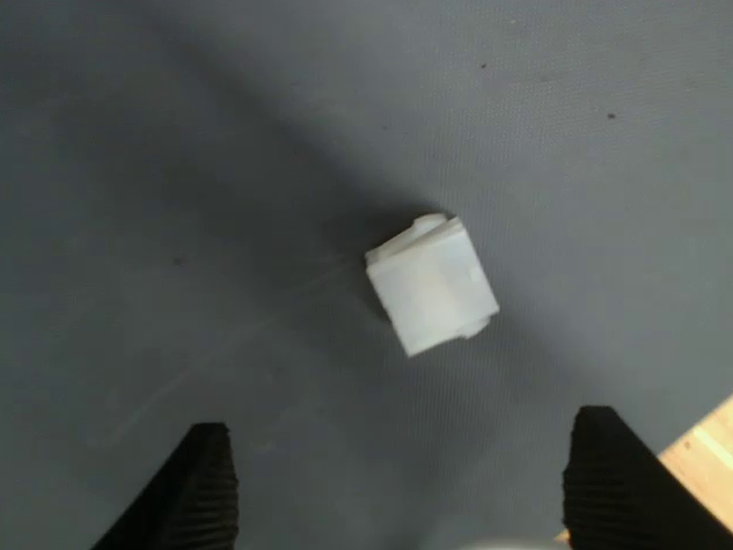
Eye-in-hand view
I'd like to know which is nearer the camera: the spot at 680,332 or the spot at 483,57. Answer in a sentence. -> The spot at 483,57 is closer to the camera.
What is the distance between the camera and the spot at 317,299? Tell me briefly. -> 0.159 m, roughly.
depth from camera for the spot at 249,374
Tell me briefly. -> About 0.165 m from the camera.
